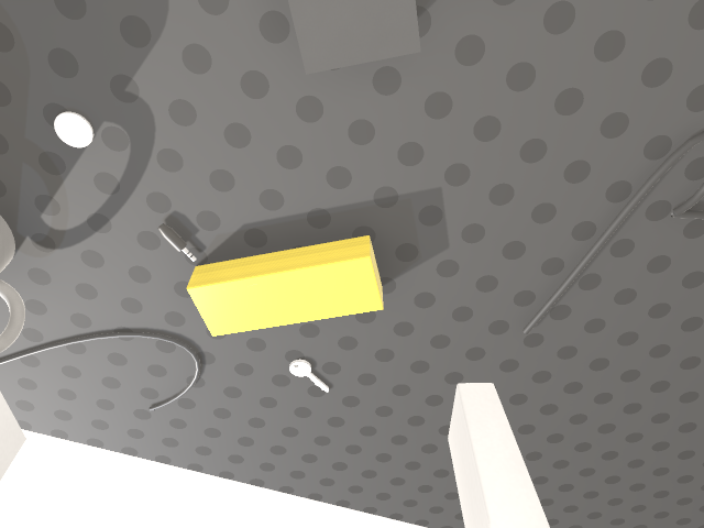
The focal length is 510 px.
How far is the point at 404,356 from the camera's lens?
45.9cm

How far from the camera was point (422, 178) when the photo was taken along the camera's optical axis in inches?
13.81

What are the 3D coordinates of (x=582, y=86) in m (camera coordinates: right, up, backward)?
(0.141, 0.109, -0.312)

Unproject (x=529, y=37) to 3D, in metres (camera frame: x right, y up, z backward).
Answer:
(0.103, 0.131, -0.295)

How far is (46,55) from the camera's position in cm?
30.4

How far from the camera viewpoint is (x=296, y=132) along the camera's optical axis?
33.2cm

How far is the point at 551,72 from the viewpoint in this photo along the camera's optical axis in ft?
1.007

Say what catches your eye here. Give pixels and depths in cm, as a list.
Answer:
- coin (74, 129): 33.0 cm
- block (288, 286): 37.4 cm
- plug (175, 240): 37.4 cm
- key (306, 371): 46.7 cm

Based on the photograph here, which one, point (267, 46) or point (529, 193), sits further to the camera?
point (529, 193)

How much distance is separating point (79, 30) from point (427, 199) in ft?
0.782

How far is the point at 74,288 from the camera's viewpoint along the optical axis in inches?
16.30

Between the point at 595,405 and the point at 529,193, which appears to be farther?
the point at 595,405

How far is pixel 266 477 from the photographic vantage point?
0.582 metres

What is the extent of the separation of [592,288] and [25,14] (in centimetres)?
42.8

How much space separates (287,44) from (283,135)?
5.7 cm

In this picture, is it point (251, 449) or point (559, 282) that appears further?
point (251, 449)

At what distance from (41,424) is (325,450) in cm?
29.4

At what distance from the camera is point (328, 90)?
0.315m
